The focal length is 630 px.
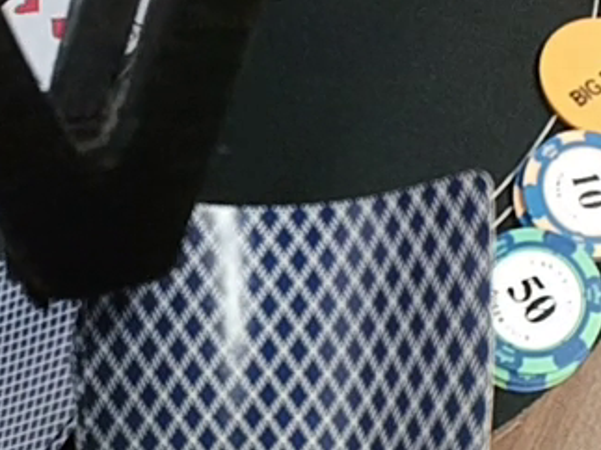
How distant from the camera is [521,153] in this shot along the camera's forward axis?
0.183 meters

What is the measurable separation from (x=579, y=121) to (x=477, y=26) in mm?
50

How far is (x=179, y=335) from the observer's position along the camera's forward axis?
6.3 centimetres

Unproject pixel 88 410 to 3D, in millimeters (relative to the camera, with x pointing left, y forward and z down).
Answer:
(23, 63, 20)

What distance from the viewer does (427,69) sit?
7.89 inches

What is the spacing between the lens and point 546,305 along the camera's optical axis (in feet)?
0.508

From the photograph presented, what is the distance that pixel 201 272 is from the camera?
0.210 feet

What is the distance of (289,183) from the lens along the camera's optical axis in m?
0.194

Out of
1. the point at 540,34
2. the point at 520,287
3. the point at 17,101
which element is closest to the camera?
the point at 17,101

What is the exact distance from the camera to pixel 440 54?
7.94 inches

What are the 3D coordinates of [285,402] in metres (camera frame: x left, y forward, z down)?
(0.001, 0.062, 0.018)

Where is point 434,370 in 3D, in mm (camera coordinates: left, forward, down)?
(-14, 64, 15)

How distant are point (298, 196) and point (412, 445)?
5.29 inches

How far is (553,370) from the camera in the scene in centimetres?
14.9

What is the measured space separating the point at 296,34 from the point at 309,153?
0.163 ft

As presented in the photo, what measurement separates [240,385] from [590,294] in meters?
0.123

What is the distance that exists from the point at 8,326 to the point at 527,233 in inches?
6.49

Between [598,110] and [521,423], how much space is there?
97 millimetres

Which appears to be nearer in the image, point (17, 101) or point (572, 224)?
point (17, 101)

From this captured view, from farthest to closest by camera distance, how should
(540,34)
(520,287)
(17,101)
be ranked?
(540,34) → (520,287) → (17,101)

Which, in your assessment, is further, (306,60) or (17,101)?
(306,60)

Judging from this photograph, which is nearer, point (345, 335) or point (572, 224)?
point (345, 335)

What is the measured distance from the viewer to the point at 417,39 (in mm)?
206
